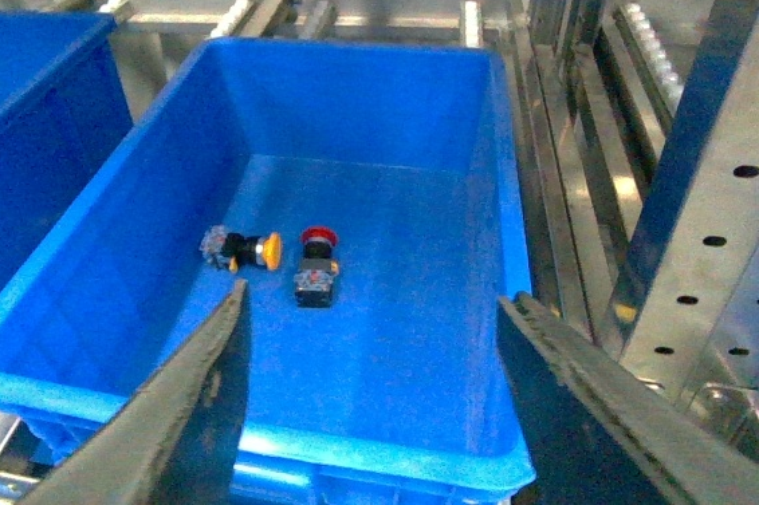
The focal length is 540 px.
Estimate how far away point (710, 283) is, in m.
0.334
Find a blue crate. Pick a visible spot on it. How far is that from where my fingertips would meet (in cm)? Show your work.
Where the fingertips would meet: pixel (372, 310), depth ≈ 10.0 cm
Blue crate: pixel (412, 189), depth ≈ 67.8 cm
Forward = object depth − fingertip depth = 67.8 − 10.0 = 57.8 cm
Right of the fingertips ≈ 9.6 cm
Down from the fingertips ≈ -2.3 cm
Straight-line distance = √(forward² + right² + down²) = √(57.8² + 9.6² + (-2.3)²) = 58.6 cm
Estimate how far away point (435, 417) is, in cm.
43.9
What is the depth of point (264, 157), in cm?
74.1
